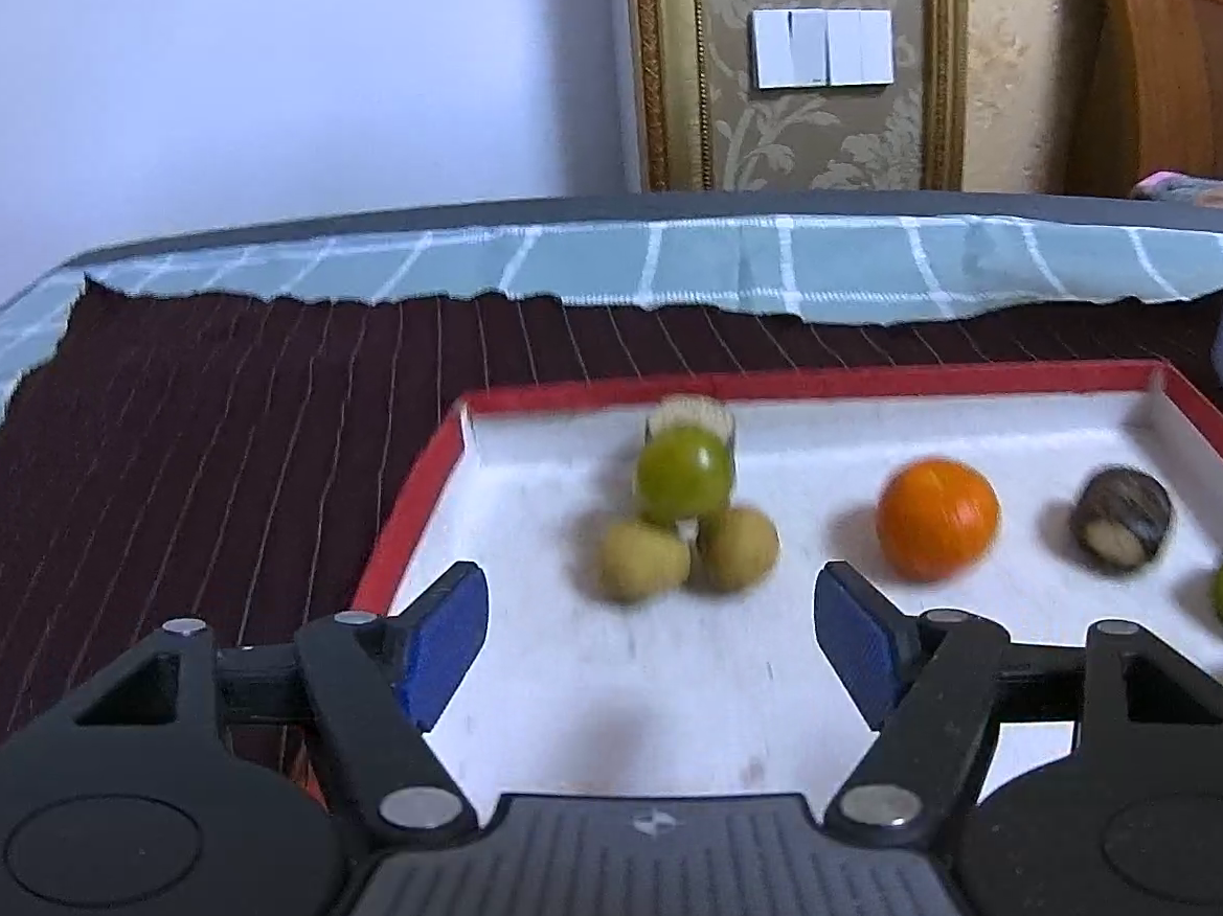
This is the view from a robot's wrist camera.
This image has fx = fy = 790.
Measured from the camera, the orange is 240 millimetres away.
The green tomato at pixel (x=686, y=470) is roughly 32 millimetres across.
